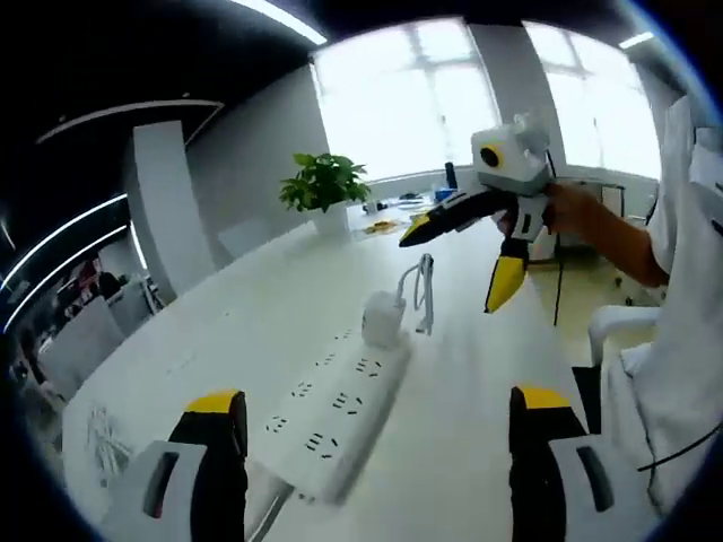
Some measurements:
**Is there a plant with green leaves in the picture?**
Yes, there is a leafy green plant in the picture.

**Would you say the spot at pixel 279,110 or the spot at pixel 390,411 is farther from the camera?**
The spot at pixel 279,110

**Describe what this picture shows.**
A wide-angle view from a gripper shows a power strip with a charger plugged in, a potted plant, and a person holding another gripper with yellow-tipped fingers.

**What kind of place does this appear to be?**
It appears to be an office or workspace with large windows.

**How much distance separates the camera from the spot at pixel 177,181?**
1951 mm

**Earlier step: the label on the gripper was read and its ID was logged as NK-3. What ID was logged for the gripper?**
The gripper's ID was logged as NK-3.

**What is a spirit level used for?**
A spirit level is used to check whether a surface is perfectly horizontal or vertical.

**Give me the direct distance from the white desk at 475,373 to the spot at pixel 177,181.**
3247 mm

